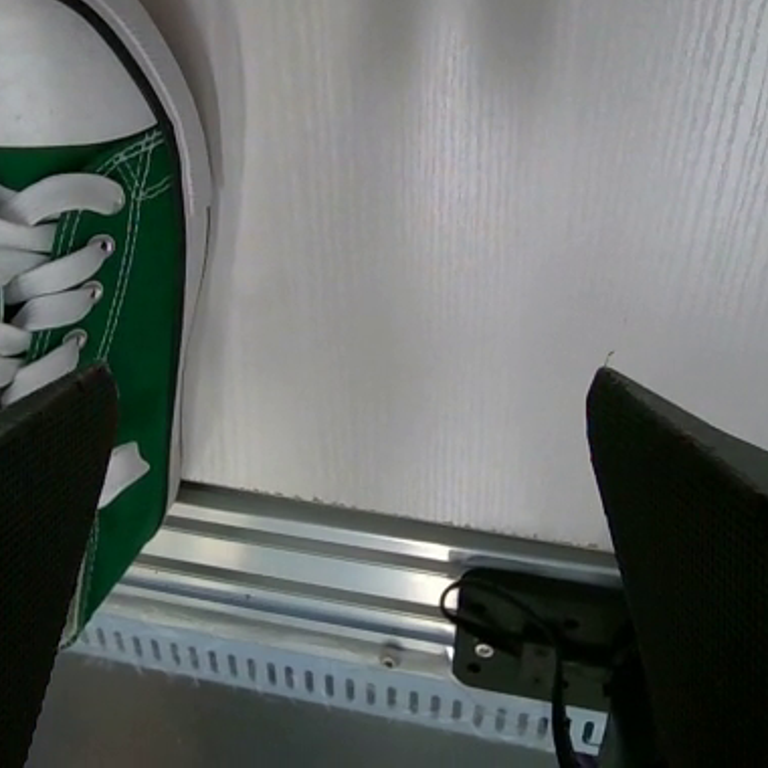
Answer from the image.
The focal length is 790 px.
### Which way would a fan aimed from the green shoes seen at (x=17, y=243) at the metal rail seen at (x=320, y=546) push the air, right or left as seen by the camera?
Right

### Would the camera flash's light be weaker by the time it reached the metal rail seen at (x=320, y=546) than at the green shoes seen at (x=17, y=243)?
Yes

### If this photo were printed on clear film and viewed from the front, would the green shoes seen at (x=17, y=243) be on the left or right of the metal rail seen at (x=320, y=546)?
Left

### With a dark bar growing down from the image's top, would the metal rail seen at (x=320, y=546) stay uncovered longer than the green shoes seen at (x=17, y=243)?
Yes

